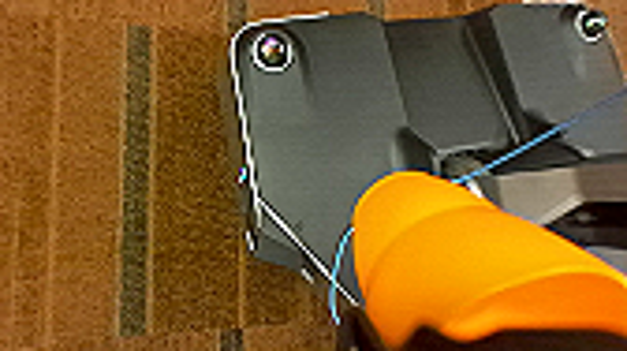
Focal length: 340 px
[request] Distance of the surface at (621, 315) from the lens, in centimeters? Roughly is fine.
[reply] 10
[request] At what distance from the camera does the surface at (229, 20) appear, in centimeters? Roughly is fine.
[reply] 70
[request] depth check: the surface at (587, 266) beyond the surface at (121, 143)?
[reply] Nope.
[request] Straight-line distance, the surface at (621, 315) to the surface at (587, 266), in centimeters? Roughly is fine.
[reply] 2
